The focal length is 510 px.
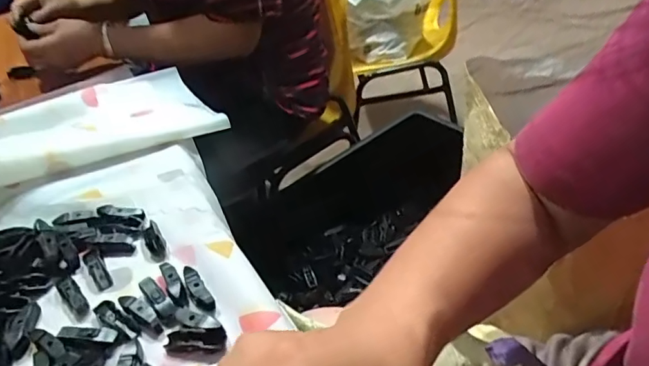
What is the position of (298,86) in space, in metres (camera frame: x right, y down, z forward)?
(-0.049, -0.183, 0.955)

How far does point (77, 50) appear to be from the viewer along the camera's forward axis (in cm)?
82.9

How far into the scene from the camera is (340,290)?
3.010 feet

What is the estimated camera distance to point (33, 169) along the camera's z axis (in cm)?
59.0

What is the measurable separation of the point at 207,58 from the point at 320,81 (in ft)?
0.769

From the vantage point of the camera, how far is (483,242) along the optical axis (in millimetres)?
289

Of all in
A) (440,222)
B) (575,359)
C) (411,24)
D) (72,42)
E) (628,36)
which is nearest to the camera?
(628,36)

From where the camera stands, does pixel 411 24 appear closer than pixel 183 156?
No

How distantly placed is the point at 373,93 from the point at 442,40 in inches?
8.89

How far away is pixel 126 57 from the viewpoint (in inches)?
34.39

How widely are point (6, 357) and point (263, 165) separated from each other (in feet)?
2.006

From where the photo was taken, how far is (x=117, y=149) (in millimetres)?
627

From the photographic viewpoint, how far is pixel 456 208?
1.054 feet

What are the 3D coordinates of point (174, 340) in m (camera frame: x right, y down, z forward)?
(-0.125, 0.131, 0.421)

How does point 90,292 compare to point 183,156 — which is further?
point 183,156

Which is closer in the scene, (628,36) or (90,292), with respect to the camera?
(628,36)

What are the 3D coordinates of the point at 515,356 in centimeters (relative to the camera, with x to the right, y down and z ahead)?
(14.0, 12.7, 37.1)

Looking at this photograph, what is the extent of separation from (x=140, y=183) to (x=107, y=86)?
0.236 metres

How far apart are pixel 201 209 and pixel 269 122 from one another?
15.63 inches

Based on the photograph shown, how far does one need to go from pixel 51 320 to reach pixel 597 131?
1.583 feet

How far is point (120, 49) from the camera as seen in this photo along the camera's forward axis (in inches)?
33.78

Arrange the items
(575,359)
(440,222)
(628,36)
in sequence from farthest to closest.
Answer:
(575,359)
(440,222)
(628,36)

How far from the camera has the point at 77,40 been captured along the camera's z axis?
0.812m
